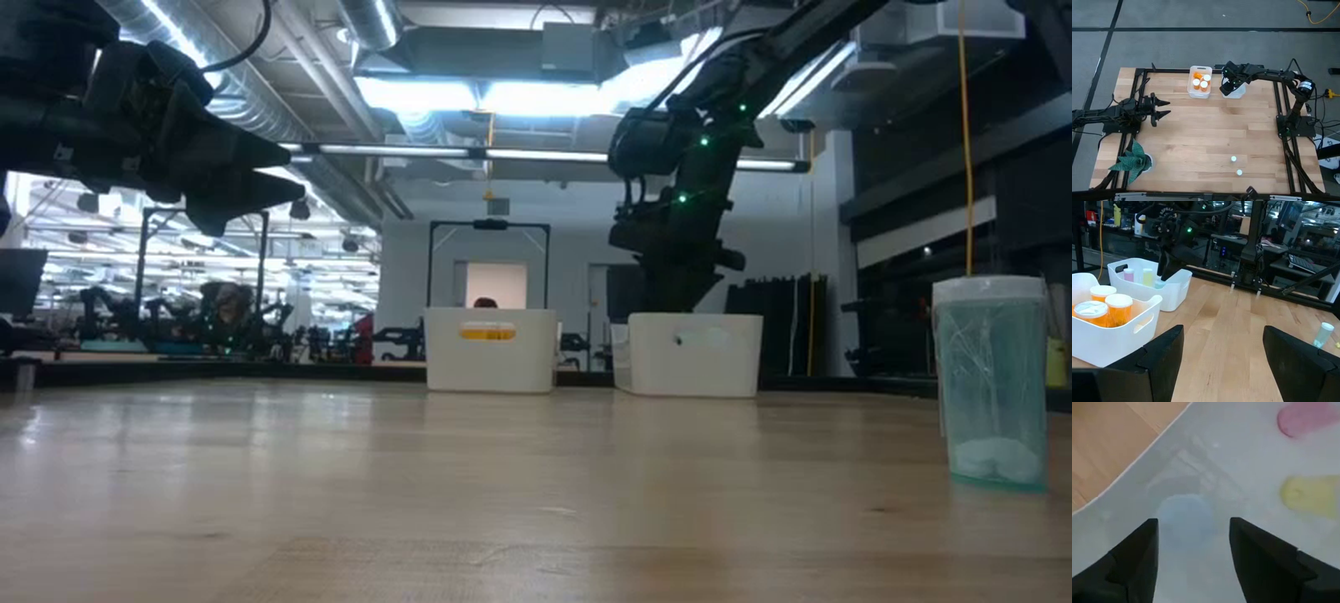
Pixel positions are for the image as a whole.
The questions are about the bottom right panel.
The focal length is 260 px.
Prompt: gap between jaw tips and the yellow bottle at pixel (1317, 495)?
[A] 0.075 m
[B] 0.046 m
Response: [A]

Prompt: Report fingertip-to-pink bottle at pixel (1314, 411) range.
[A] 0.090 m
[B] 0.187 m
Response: [A]

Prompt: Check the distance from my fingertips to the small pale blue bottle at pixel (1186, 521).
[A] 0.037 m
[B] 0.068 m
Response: [B]

